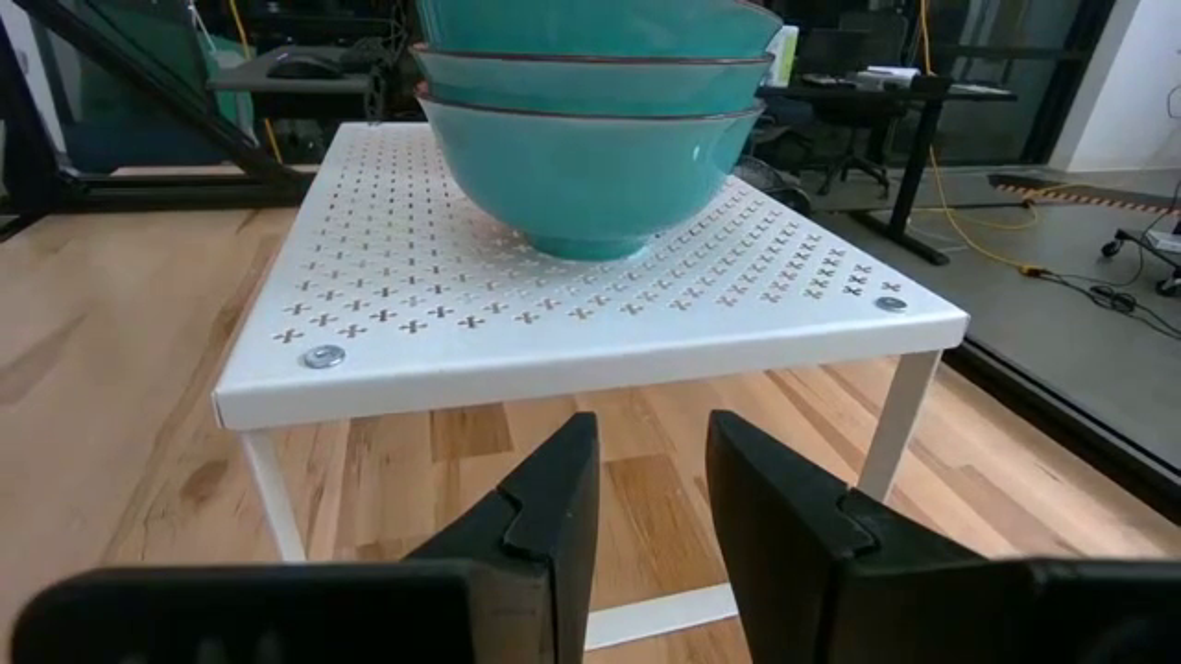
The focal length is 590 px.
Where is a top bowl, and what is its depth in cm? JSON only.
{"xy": [641, 28], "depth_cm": 15.3}
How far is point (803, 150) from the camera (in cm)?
349.6
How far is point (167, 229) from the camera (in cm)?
59.4
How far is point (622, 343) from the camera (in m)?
0.166
